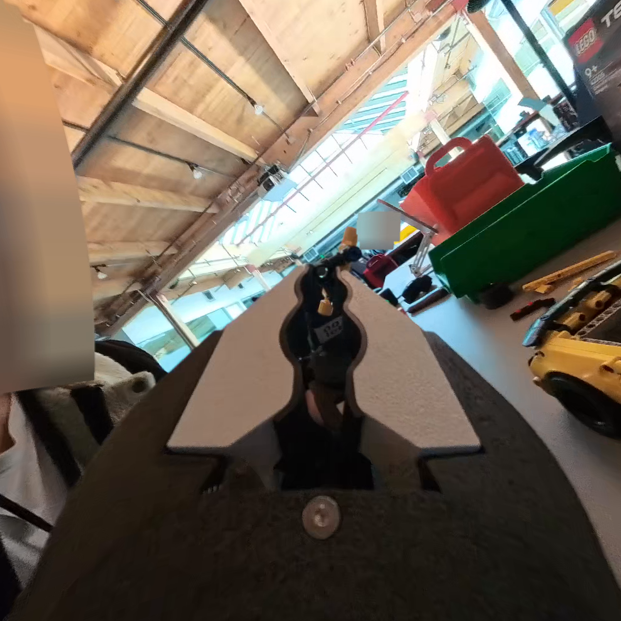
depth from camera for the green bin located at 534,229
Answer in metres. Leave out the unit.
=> 0.46
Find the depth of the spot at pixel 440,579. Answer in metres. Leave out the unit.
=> 0.04
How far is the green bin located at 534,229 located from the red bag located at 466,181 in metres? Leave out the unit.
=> 0.62
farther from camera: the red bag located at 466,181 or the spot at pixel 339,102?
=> spot at pixel 339,102
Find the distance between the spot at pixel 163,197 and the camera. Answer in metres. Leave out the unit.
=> 4.62
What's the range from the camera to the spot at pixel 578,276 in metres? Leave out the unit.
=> 0.37
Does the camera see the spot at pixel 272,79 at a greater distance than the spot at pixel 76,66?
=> Yep.
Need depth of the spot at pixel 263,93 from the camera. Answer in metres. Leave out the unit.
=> 4.15
